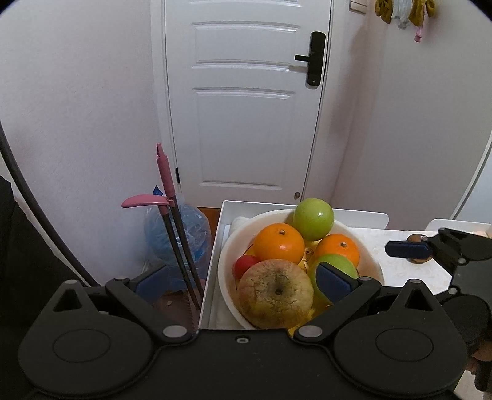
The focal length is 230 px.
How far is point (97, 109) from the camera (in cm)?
56.0
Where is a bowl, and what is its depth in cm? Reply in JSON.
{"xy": [241, 238], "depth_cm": 27.5}
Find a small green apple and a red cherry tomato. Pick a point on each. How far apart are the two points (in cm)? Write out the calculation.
Small green apple: pixel (313, 220), depth ~ 26.2 cm
Red cherry tomato: pixel (243, 263), depth ~ 24.1 cm
Gap in the image plane ~ 9.4 cm
Depth gap = 26.2 - 24.1 = 2.1 cm
Total distance = sqrt(gap in the image plane**2 + depth gap**2) = sqrt(9.4**2 + 2.1**2) = 9.6 cm
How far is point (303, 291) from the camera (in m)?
0.190
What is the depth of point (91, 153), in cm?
57.7
